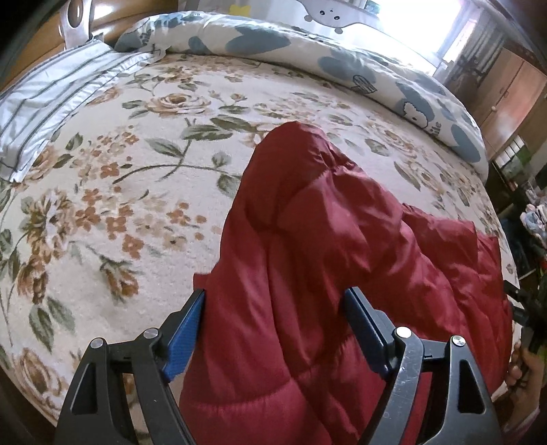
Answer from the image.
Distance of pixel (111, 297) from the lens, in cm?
Estimated at 18.5 cm.
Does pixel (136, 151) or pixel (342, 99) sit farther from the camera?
I think pixel (342, 99).
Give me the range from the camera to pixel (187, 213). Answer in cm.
About 27.5 cm from the camera.
